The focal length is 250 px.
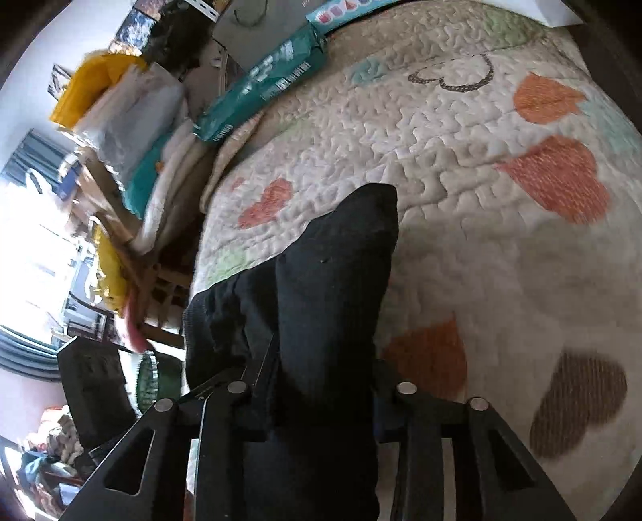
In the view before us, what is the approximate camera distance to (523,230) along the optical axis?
4.82 inches

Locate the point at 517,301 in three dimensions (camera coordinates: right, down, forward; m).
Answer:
(0.126, 0.016, 0.118)

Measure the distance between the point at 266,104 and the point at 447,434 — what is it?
488 millimetres

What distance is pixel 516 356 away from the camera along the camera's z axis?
108 mm

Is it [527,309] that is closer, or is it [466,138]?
[527,309]

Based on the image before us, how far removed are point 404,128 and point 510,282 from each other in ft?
0.59

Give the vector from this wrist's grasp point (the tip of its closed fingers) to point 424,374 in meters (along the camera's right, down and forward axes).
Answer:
(0.070, 0.029, 0.015)

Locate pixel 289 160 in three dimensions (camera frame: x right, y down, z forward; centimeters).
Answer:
(-3.8, -15.8, 31.0)

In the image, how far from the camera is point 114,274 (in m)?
0.64

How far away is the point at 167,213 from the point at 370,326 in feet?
1.95

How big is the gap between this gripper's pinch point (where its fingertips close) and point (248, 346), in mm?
63

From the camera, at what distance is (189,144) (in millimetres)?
440

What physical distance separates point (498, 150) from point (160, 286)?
1064 mm

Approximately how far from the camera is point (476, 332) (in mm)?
131

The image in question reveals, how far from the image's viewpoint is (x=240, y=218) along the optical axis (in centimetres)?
33.3

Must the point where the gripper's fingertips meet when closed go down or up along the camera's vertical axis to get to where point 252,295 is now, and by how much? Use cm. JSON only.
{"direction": "up", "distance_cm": 2.3}

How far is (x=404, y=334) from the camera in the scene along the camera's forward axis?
0.537 ft

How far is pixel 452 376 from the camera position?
132 millimetres

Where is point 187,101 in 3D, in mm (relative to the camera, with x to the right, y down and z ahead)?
(-410, -553, 552)

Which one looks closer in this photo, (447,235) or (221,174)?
(447,235)

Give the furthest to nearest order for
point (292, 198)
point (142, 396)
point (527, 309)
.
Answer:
point (142, 396) > point (292, 198) > point (527, 309)

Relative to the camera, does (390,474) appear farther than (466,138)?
No

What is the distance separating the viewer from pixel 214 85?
0.54 meters

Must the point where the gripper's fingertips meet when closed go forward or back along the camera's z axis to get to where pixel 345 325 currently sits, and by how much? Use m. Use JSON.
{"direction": "back", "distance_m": 0.024}

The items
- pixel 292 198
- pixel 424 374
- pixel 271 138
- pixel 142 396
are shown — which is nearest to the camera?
pixel 424 374

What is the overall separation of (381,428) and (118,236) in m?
0.97

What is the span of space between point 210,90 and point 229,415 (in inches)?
33.12
